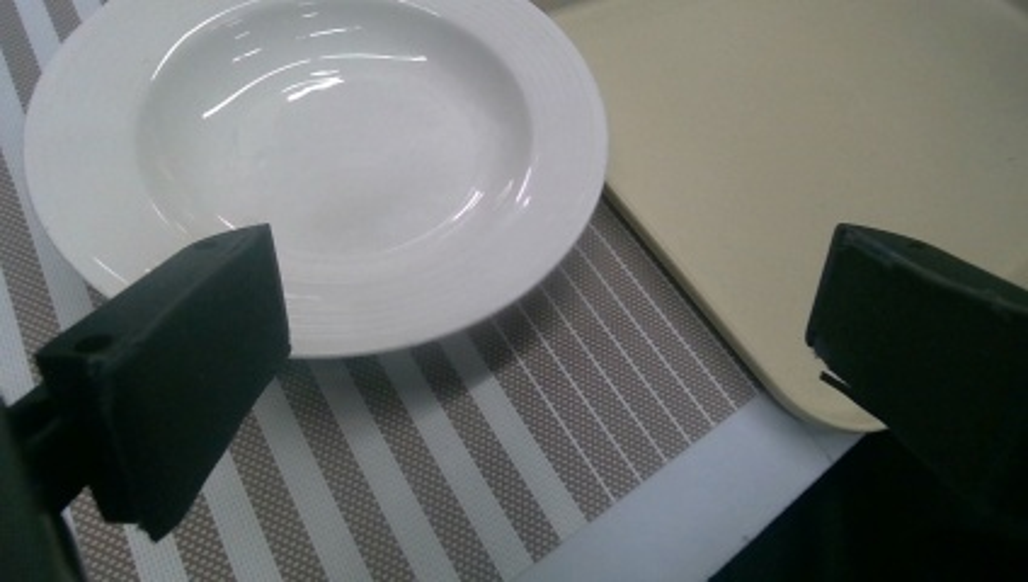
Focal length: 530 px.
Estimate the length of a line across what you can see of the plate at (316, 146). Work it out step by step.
Real span ≈ 20.0 cm
Opposite edges: (27, 179), (602, 179)
Apparent span = 602 − 27 = 575 px
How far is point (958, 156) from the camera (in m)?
0.291
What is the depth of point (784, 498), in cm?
19.3
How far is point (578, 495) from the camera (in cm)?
18.2
